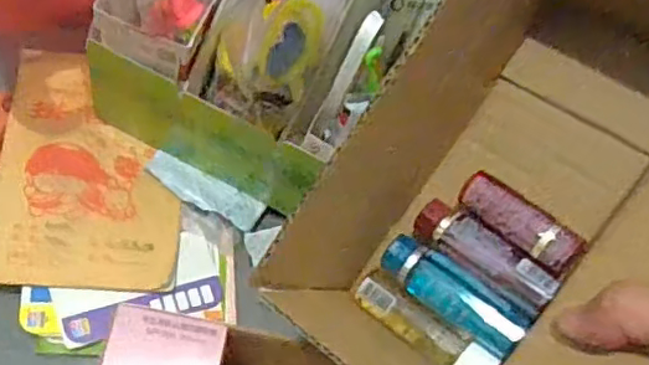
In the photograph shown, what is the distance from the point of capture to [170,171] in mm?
501

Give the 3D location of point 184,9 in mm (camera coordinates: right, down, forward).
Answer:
(-81, -100, 407)

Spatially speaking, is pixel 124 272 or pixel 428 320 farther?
pixel 124 272

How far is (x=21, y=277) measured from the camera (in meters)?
0.451

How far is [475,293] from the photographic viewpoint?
343 mm

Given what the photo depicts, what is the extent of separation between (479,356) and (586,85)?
0.468 ft

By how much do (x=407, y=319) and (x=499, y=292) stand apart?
0.150 feet

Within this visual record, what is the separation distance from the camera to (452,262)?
35.1 cm

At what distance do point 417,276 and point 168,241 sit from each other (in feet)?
0.654

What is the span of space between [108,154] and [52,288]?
0.106 metres

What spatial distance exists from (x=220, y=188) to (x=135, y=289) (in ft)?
0.314

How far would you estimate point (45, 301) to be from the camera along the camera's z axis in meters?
0.450

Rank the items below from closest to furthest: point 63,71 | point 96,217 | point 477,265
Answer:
point 477,265 → point 96,217 → point 63,71

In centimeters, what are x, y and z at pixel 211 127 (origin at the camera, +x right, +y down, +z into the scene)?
(-7.8, -3.8, 48.5)

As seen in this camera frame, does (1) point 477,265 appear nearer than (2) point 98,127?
Yes

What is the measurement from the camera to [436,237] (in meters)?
0.362

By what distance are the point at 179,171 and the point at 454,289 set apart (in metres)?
0.236

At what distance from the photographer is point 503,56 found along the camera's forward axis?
0.378 m

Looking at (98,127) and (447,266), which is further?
(98,127)

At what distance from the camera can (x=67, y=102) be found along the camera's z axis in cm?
51.5

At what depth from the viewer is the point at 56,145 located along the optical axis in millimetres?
494

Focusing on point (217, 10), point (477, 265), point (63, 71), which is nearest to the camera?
point (477, 265)

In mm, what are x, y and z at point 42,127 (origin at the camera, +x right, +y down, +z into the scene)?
(-205, -41, 499)
